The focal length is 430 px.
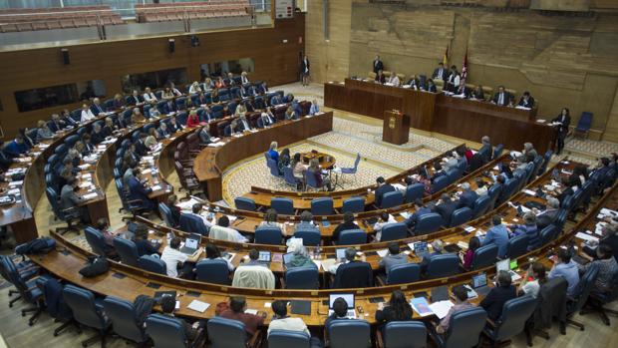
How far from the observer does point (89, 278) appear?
6.77m

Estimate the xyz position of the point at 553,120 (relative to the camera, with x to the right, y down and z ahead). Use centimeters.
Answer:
(858, -189, 1519)

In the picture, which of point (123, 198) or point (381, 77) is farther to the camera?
point (381, 77)

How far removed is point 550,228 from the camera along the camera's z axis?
8.02m

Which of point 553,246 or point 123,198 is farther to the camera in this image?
point 123,198

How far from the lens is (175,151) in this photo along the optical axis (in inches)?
515

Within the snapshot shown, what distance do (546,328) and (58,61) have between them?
17.6m

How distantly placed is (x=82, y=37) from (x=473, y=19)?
51.6ft

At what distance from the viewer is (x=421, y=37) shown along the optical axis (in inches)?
779

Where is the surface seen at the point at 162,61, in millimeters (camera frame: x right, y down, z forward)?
(-6630, -5114, 19672)

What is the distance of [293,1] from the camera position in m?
24.5

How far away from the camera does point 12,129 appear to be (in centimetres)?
1578

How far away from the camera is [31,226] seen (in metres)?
9.03

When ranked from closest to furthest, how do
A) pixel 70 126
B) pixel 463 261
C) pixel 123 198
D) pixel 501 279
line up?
pixel 501 279
pixel 463 261
pixel 123 198
pixel 70 126

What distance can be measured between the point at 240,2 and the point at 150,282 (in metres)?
20.8

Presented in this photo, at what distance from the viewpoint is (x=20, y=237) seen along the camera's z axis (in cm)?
899

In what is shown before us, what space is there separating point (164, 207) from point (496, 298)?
6.43 m

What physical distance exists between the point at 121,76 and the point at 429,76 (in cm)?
1363

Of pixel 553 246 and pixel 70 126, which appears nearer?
pixel 553 246

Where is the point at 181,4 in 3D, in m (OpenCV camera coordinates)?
(-6.51, -8.68, 22.20)

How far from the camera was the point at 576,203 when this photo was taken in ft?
32.6

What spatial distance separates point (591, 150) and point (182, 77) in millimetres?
17330

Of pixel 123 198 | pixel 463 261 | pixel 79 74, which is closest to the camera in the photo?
pixel 463 261
